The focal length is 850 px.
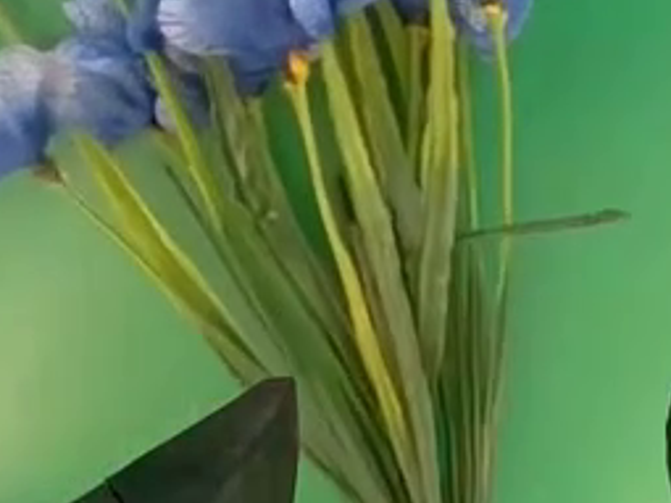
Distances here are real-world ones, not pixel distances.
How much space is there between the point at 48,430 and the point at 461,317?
0.09 m

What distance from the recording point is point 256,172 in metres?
0.16

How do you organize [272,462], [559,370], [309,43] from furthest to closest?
1. [559,370]
2. [309,43]
3. [272,462]

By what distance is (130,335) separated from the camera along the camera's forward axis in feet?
0.59

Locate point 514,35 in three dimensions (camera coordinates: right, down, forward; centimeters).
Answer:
(3.2, -3.8, 15.0)

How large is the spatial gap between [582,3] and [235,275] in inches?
3.23

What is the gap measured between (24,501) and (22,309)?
1.93 inches

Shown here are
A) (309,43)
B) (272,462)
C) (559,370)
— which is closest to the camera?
(272,462)

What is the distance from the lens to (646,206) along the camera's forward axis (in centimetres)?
16.5

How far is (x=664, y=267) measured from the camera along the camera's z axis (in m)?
0.17

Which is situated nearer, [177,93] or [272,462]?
[272,462]

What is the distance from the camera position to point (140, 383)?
18.3 cm

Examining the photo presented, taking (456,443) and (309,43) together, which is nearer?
(309,43)

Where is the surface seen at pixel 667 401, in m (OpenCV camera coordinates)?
(0.037, 0.017, 0.093)

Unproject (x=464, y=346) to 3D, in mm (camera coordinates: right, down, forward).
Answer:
(27, 20, 174)

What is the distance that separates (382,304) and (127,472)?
92mm

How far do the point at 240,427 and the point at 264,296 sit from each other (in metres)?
0.08

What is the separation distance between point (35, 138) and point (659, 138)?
0.11 meters

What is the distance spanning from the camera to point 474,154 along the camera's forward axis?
161 mm

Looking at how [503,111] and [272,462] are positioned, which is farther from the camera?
[503,111]

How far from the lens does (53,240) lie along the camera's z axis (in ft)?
0.56

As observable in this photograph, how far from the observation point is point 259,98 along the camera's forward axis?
15.2 centimetres

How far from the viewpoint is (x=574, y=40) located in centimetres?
15.4
